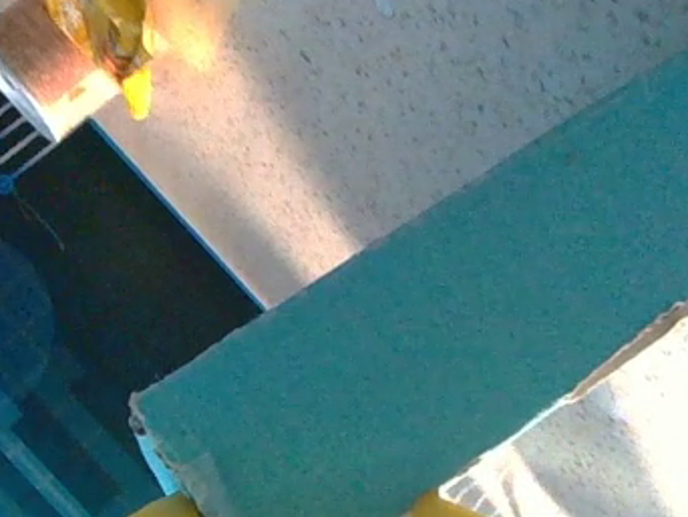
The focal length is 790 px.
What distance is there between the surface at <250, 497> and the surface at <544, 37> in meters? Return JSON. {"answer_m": 0.142}
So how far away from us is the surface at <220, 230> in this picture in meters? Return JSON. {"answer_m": 0.589}
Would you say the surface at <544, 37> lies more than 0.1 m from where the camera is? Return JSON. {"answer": true}
